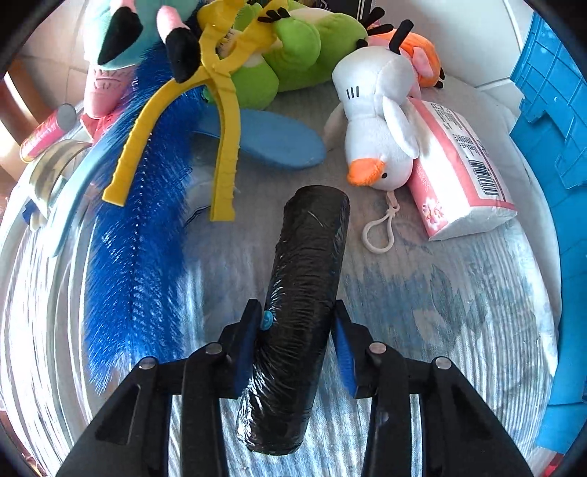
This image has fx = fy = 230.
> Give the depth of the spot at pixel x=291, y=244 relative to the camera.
11.9 centimetres
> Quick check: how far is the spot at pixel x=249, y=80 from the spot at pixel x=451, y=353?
26.0 centimetres
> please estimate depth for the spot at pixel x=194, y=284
14.2 centimetres
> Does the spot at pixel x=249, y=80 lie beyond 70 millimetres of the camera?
Yes
